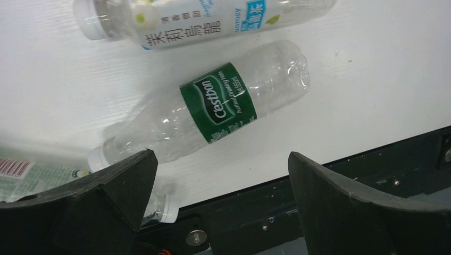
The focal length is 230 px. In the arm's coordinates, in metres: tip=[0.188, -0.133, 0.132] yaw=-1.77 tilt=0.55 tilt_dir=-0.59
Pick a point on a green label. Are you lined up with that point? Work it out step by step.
Green label: pixel (218, 103)
Where the gripper would land: (208, 122)
Gap right in the image: about 0.011 m
Gap up in the image: about 0.016 m
Image right, in the arm's axes = (cos(yaw), sin(yaw)) = (cos(-1.77), sin(-1.77)) = (-0.198, -0.980)
Image up, in the arm's axes = (-sin(yaw), cos(yaw)) = (0.980, -0.198)
Move = gap right * image right + gap up * image up = 0.011 * (-0.198, -0.980) + 0.016 * (0.980, -0.198) = (0.014, -0.014) m
New position = tip + move = (0.188, -0.133) + (0.014, -0.014) = (0.202, -0.147) m
Distance to move = sqrt(0.014^2 + (-0.014)^2) = 0.01980 m
Lined up (within 0.02 m)? 0.01980 < 0.02, so yes
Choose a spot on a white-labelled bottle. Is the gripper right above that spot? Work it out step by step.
White-labelled bottle: pixel (202, 21)
Where the gripper would land: (208, 122)
Gap right in the image: about -0.001 m
Gap up in the image: about 0.082 m
Image right, in the arm's axes = (cos(yaw), sin(yaw)) = (cos(-1.77), sin(-1.77)) = (-0.198, -0.980)
Image up, in the arm's axes = (-sin(yaw), cos(yaw)) = (0.980, -0.198)
Move = gap right * image right + gap up * image up = -0.001 * (-0.198, -0.980) + 0.082 * (0.980, -0.198) = (0.081, -0.015) m
New position = tip + move = (0.188, -0.133) + (0.081, -0.015) = (0.269, -0.148) m
Distance to move = sqrt(0.081^2 + (-0.015)^2) = 0.082 m
Lined up (within 0.02 m)? 0.082 >= 0.02, so no
